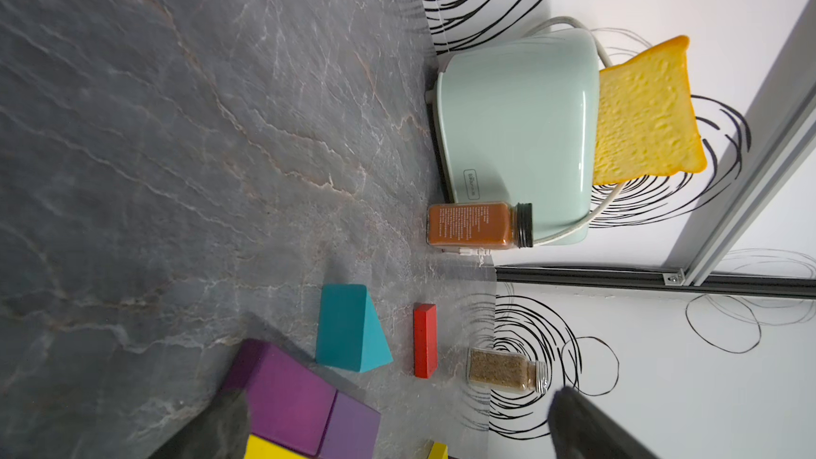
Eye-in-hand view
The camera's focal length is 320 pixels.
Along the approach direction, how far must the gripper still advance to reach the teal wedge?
Around 6.6 cm.
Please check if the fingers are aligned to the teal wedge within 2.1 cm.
No.
